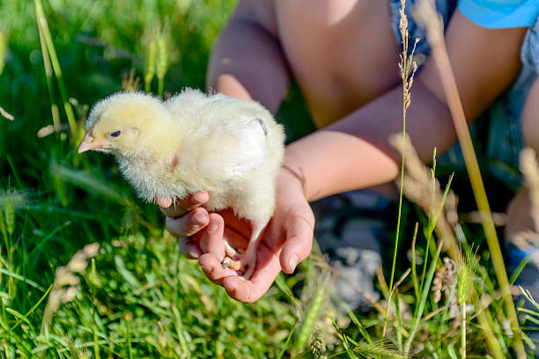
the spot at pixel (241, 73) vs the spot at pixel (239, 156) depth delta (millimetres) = 186
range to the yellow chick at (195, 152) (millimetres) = 459
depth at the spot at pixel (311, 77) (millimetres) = 663
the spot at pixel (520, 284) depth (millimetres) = 529
